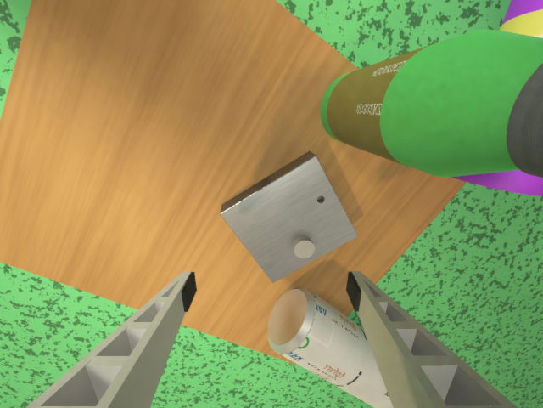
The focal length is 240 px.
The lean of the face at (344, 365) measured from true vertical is 75°.
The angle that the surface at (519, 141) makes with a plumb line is 0°.
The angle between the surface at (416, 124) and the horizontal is 70°.
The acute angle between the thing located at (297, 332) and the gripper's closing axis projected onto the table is 43°.
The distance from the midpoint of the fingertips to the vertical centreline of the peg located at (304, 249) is 0.03 m.
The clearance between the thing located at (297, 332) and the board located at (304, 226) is 0.02 m.
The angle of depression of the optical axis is 68°.
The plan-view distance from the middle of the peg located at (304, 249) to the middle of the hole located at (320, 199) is 0.04 m.
